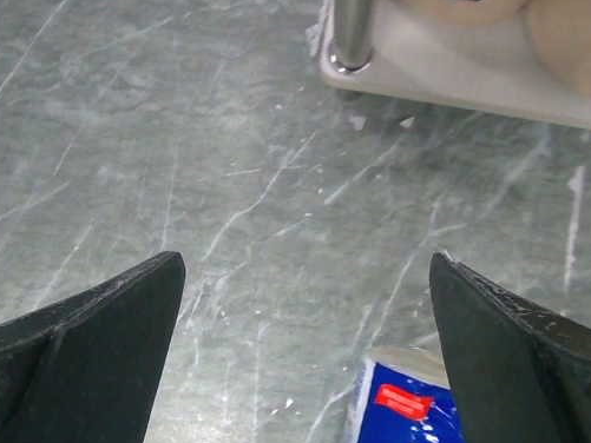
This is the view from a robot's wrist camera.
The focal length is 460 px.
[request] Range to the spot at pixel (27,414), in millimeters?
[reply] 78 millimeters
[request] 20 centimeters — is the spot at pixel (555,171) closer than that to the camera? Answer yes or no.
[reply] No
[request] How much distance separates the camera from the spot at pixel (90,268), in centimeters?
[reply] 37.0 centimeters
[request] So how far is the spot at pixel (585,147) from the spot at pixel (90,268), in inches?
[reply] 15.7 inches
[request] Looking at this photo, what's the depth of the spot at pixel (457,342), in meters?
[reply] 0.116 meters
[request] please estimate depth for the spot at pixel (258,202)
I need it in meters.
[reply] 0.363 meters
